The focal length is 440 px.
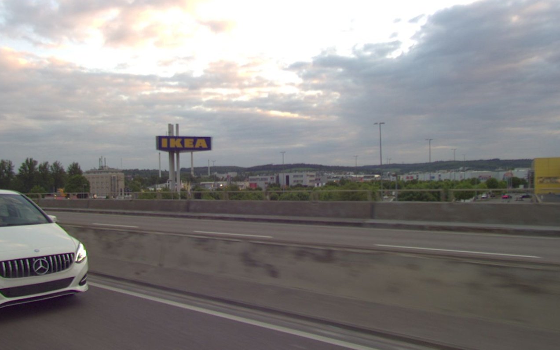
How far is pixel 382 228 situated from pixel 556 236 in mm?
4483

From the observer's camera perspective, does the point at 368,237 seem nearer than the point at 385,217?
Yes

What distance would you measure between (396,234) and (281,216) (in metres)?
6.01

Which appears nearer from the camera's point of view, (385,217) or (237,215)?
(385,217)

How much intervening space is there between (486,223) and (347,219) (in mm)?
4248

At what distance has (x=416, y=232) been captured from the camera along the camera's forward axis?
42.6 ft

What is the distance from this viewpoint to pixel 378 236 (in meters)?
11.9

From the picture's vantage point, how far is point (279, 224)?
16596 mm

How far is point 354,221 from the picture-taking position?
1519 cm

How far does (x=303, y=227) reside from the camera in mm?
14990

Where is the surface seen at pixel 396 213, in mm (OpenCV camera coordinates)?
(3762, 1239, 14930)

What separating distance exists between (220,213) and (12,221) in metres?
12.9

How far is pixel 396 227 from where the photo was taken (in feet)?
46.5

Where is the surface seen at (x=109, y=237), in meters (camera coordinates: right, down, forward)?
(-3.47, 1.23, 8.56)

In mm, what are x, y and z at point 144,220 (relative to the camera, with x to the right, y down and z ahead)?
(-6198, 2016, 19394)

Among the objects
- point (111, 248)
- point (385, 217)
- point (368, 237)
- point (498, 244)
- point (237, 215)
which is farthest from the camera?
point (237, 215)

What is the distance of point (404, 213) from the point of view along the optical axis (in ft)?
48.4

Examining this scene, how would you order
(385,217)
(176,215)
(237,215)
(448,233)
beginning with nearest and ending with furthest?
(448,233)
(385,217)
(237,215)
(176,215)

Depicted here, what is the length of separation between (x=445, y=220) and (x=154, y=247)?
31.7 feet

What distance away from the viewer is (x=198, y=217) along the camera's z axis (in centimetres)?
1936

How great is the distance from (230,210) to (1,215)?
12.4m

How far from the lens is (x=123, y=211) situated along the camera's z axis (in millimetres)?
23651

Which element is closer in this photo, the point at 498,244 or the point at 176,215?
the point at 498,244
